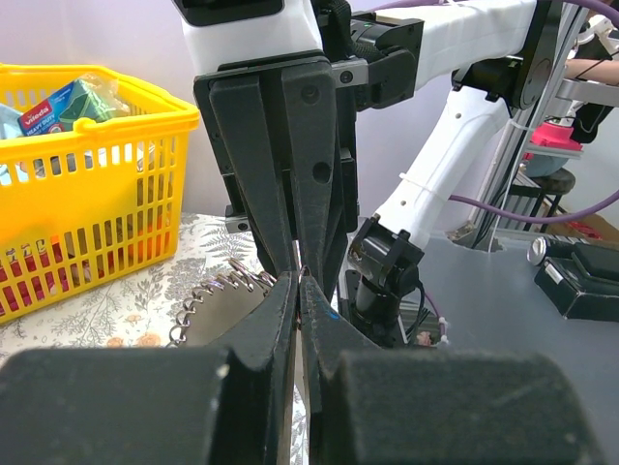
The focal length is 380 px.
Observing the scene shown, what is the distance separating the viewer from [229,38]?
0.157 m

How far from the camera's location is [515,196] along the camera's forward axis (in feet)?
3.322

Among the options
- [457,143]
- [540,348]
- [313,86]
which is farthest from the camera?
[540,348]

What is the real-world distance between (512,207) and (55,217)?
41.34 inches

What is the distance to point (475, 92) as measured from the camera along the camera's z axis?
435mm

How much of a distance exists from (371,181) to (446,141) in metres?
0.319

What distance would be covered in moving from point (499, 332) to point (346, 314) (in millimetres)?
230

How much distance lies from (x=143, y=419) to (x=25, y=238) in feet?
1.607

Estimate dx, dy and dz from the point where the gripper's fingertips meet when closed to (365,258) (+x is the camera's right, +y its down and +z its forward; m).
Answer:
(0.080, 0.009, 0.322)

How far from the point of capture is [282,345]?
80 millimetres

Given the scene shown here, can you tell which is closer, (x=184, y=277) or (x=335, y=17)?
(x=335, y=17)

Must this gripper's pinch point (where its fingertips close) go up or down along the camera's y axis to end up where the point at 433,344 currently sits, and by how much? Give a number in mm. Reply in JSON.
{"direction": "down", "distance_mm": 130}

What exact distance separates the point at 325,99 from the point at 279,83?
0.069 ft

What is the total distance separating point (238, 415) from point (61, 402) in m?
0.015

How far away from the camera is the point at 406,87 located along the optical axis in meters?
0.283

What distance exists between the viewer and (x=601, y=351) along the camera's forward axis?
1.803ft

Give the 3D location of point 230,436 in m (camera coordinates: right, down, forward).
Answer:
(-0.006, 0.018, 0.034)

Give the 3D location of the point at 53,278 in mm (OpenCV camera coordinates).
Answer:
(-311, 53, 471)

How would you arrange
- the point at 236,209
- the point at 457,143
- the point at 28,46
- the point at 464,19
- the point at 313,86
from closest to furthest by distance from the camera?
1. the point at 313,86
2. the point at 236,209
3. the point at 464,19
4. the point at 457,143
5. the point at 28,46

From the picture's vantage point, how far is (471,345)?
1.736 feet

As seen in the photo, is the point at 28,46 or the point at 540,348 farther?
the point at 28,46

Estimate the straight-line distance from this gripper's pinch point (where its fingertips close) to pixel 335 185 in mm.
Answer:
62

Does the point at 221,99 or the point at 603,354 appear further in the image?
the point at 603,354

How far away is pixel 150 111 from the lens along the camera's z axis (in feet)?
1.833

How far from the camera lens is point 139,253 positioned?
556 millimetres

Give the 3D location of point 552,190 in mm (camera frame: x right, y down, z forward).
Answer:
(974, -177, 1458)

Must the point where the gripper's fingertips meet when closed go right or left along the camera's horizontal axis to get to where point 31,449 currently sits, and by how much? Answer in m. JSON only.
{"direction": "left", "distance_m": 0.019}
